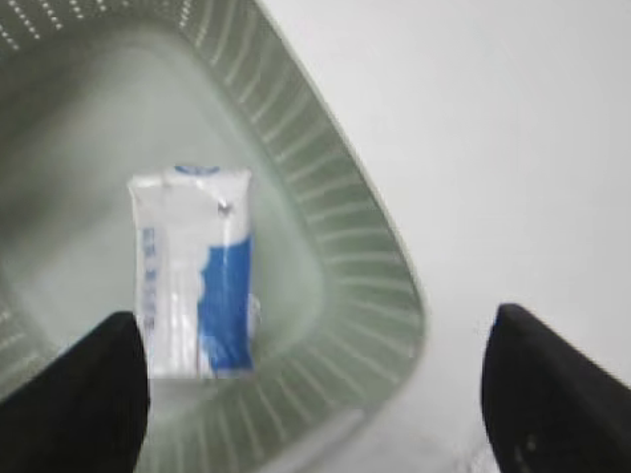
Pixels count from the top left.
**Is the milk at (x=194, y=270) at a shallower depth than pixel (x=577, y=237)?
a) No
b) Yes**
b

